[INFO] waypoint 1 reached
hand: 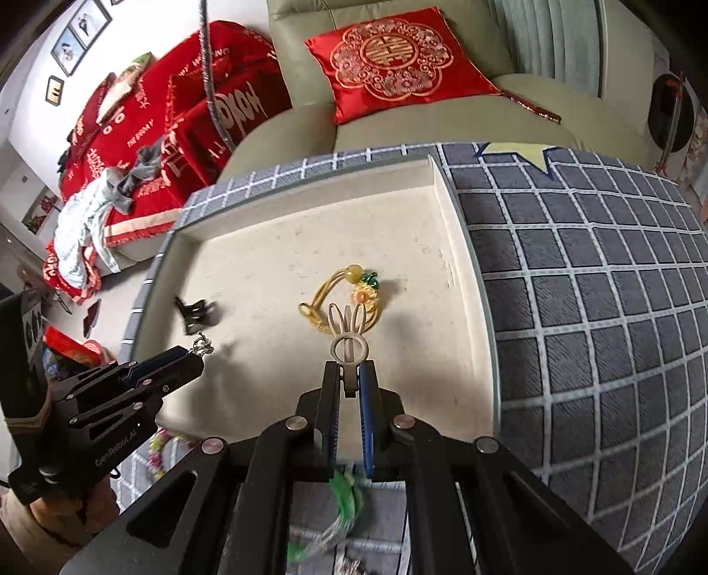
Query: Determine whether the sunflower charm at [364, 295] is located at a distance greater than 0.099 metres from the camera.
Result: yes
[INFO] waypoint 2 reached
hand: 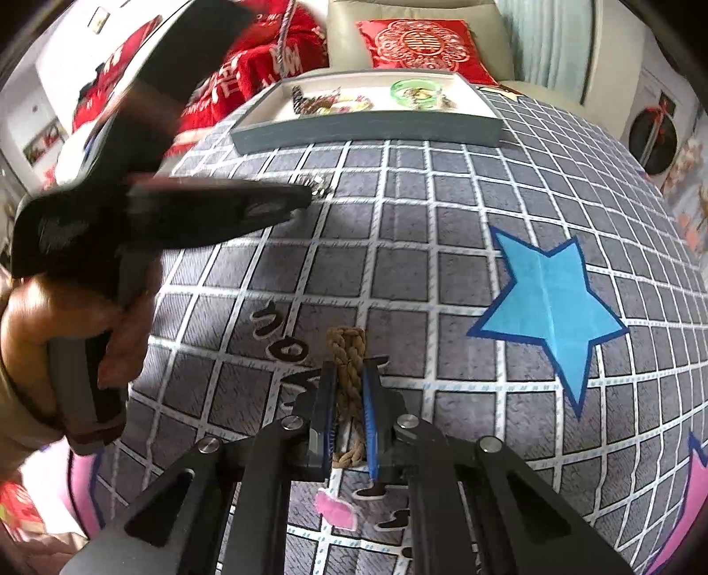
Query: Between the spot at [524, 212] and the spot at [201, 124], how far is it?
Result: 1.137 metres
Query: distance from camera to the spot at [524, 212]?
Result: 0.174 metres
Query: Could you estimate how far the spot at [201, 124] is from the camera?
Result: 0.792 metres
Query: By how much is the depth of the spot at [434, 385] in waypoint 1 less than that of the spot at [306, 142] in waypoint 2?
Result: 0.102 metres
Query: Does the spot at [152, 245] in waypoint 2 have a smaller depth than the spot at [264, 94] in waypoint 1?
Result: yes
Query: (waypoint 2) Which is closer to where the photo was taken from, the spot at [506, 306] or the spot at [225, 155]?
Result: the spot at [506, 306]
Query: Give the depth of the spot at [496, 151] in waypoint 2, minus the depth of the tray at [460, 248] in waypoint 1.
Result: 0.056 metres
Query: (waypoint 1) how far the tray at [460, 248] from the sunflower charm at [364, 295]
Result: 0.070 metres
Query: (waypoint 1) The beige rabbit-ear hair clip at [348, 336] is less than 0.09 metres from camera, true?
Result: no
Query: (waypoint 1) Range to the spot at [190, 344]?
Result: 0.218 metres
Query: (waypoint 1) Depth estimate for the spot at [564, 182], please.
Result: 0.178 metres
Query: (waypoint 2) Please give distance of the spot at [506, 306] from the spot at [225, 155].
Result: 0.335 metres
